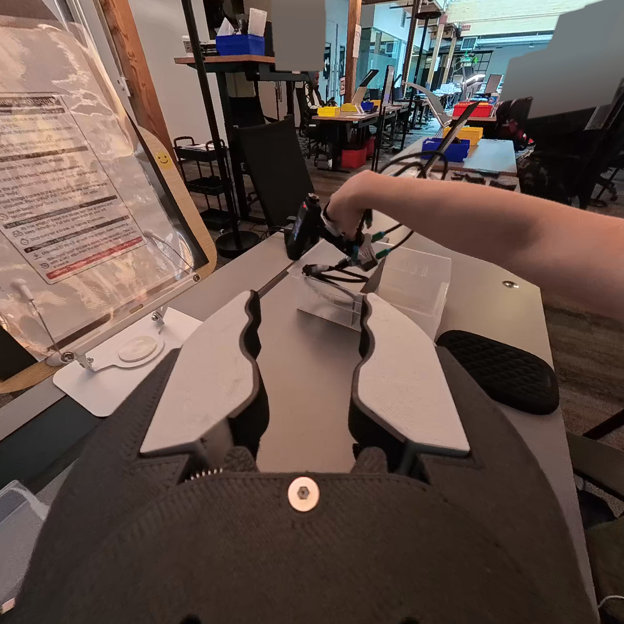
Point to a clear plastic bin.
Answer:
(410, 287)

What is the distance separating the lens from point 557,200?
1608 millimetres

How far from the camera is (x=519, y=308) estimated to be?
23.22 inches

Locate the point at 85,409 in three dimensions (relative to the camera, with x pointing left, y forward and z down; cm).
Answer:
(34.6, 40.0, 14.9)

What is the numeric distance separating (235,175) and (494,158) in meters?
2.12

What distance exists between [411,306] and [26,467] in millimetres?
686

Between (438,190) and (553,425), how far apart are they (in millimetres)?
380

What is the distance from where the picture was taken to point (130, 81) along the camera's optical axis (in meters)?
2.19

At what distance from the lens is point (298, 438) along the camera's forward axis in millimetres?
370

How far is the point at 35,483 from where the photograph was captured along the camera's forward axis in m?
0.33

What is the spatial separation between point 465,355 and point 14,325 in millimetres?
618

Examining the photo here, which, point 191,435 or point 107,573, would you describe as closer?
point 107,573

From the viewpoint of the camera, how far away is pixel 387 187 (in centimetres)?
38.0

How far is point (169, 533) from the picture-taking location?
45 mm

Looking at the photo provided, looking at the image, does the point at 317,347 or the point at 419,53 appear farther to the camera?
the point at 419,53

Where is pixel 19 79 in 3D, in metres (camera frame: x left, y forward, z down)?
(0.303, 0.271, -0.241)

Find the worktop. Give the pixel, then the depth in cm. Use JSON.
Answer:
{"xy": [304, 388], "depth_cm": 43.2}

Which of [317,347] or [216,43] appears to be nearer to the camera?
[317,347]

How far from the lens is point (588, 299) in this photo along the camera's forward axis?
304 mm
